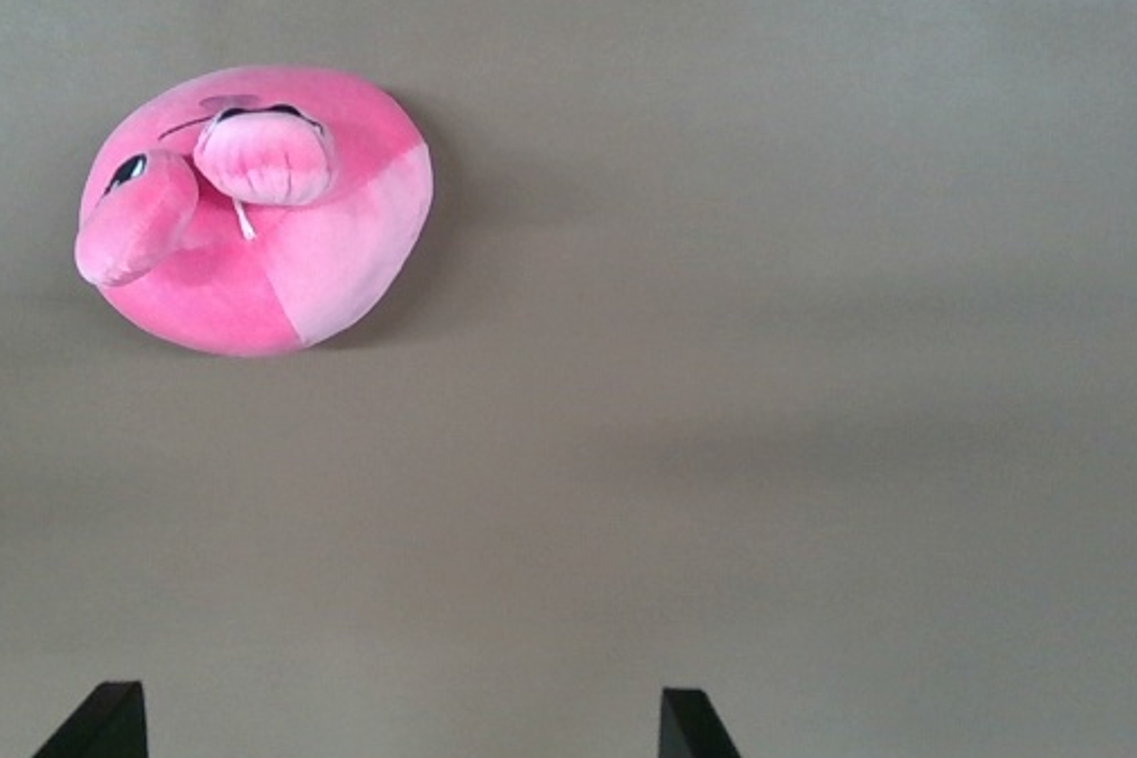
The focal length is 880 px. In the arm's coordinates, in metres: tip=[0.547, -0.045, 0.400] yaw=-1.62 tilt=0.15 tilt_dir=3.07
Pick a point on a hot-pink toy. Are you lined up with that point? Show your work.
Hot-pink toy: pixel (256, 204)
Where the gripper would land: (447, 316)
Error right in the image ≈ -0.078 m
Error up in the image ≈ 0.080 m
Image right, in the arm's axes = (cos(yaw), sin(yaw)) = (cos(-1.62), sin(-1.62)) = (-0.049, -0.999)
Image up, in the arm's axes = (-sin(yaw), cos(yaw)) = (0.999, -0.049)
Move = error right * image right + error up * image up = -0.078 * (-0.049, -0.999) + 0.080 * (0.999, -0.049) = (0.084, 0.074) m
Goal = tip + move = (0.547, -0.045) + (0.084, 0.074) = (0.631, 0.029) m
Length of the move = sqrt(0.084^2 + 0.074^2) = 0.112 m
Lined up (within 0.02 m)? 0.112 >= 0.02, so no
